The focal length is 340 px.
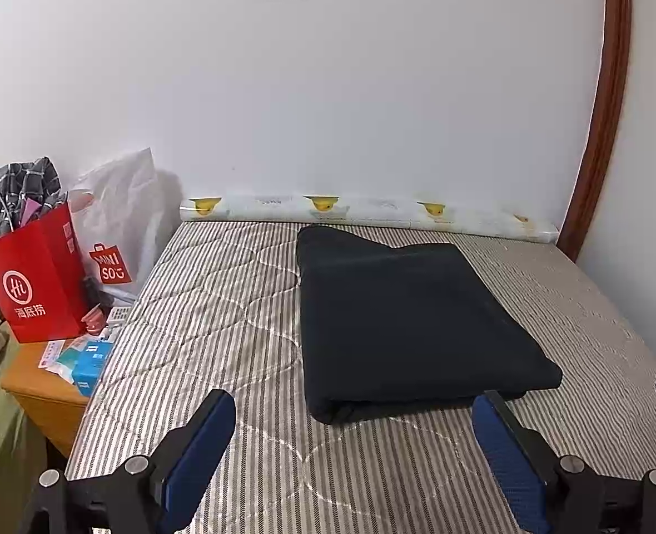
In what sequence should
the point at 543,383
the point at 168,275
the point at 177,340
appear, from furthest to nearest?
the point at 168,275
the point at 177,340
the point at 543,383

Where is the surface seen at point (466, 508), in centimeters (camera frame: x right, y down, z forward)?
(11.7, 20.6, 21.9)

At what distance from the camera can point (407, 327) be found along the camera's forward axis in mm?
338

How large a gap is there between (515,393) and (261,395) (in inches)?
10.89

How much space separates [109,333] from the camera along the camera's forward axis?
22.60 inches

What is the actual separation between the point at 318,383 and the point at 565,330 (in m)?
0.42

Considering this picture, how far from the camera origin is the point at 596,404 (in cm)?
31.0

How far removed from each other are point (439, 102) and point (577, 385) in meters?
0.58

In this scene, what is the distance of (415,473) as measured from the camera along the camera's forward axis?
0.26m

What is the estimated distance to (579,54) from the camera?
0.52m

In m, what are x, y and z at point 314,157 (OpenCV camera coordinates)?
(-0.029, -0.224, 0.671)

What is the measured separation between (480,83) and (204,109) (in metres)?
0.57

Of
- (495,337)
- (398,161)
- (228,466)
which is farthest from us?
(398,161)

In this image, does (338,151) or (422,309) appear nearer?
(422,309)

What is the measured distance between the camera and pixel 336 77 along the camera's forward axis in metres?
0.59

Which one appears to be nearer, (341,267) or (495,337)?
(495,337)

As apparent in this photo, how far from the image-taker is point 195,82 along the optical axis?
57.0 centimetres

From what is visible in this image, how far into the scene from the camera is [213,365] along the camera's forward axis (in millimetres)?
361

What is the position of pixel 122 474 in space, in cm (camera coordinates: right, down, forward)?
(-5.5, 5.2, 6.4)

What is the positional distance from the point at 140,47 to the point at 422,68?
0.58 metres

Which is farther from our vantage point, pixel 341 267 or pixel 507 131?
pixel 507 131

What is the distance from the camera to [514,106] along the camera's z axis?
612 mm

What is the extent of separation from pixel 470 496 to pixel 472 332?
0.17 metres
